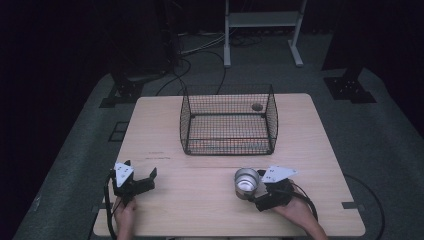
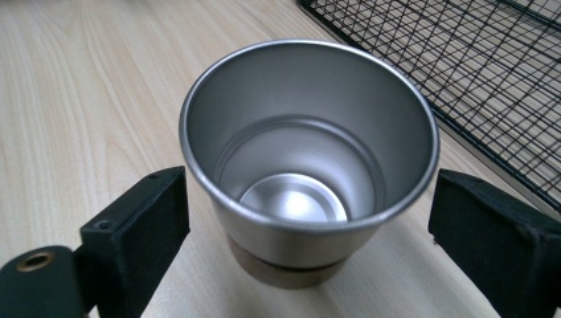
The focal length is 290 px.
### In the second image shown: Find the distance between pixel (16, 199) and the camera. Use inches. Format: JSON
{"value_in": 6.2}

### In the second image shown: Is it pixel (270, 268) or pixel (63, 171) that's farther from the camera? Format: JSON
{"value": "pixel (63, 171)"}

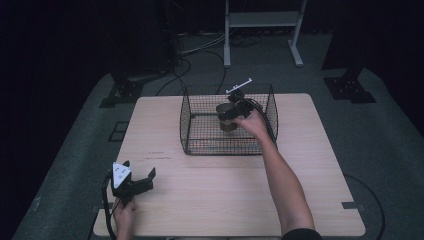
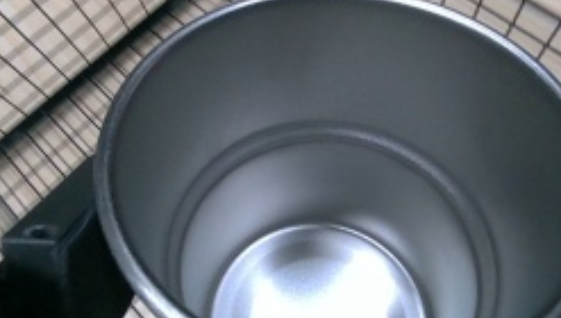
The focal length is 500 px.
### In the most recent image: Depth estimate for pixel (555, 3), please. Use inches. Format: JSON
{"value_in": 9.2}

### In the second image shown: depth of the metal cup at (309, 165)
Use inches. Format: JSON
{"value_in": 6.0}

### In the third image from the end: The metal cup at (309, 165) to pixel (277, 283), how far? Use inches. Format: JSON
{"value_in": 2.4}

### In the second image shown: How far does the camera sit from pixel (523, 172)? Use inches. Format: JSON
{"value_in": 7.2}

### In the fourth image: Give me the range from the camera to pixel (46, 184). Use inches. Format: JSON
{"value_in": 8.9}

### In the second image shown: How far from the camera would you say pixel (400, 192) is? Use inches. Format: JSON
{"value_in": 3.9}

